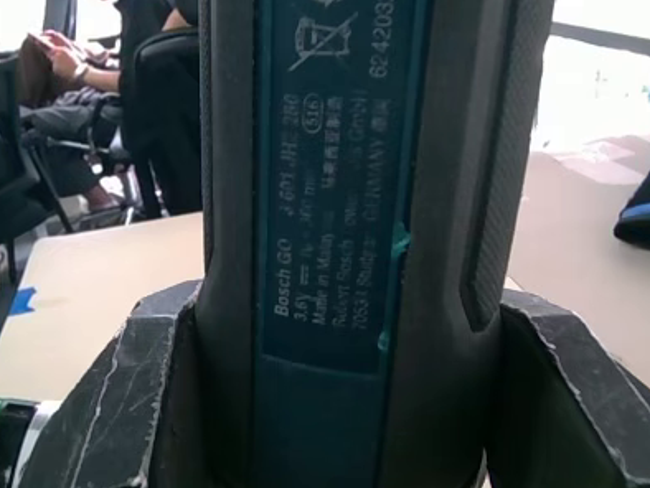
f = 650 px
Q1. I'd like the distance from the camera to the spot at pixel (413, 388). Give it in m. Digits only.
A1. 0.07

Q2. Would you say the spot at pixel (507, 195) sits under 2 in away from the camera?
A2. no

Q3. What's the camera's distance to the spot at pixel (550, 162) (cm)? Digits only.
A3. 71

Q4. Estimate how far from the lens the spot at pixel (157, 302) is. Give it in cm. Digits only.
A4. 8

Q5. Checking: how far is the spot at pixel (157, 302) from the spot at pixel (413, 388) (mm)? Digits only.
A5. 33

